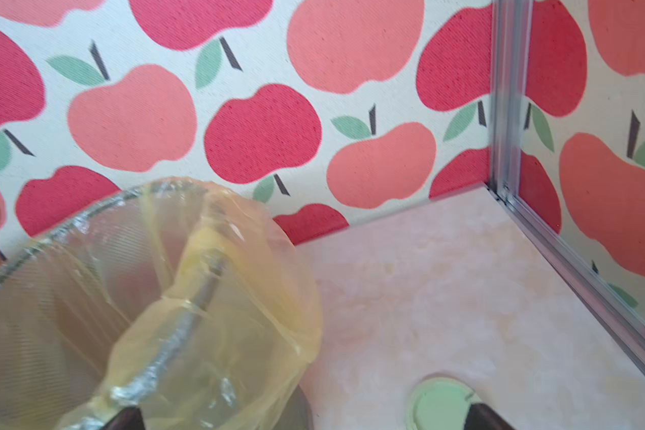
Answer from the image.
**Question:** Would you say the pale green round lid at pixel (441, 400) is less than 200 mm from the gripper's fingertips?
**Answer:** no

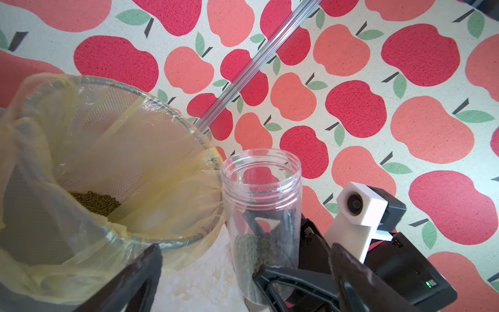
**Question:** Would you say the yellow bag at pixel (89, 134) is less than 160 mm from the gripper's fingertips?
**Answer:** no

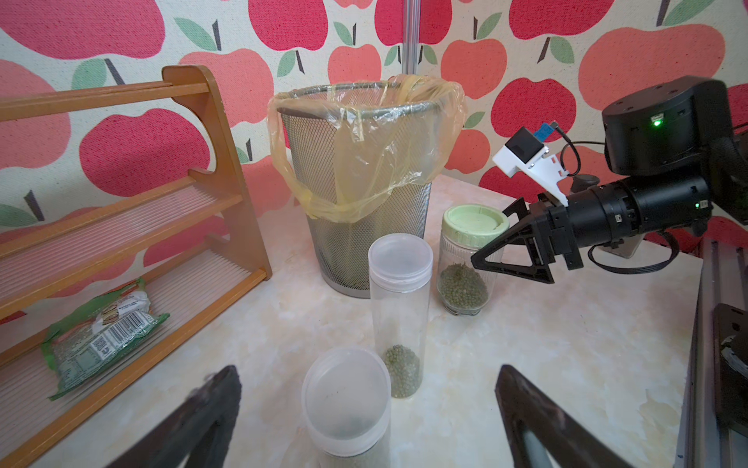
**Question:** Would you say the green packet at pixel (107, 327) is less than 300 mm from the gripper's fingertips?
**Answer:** no

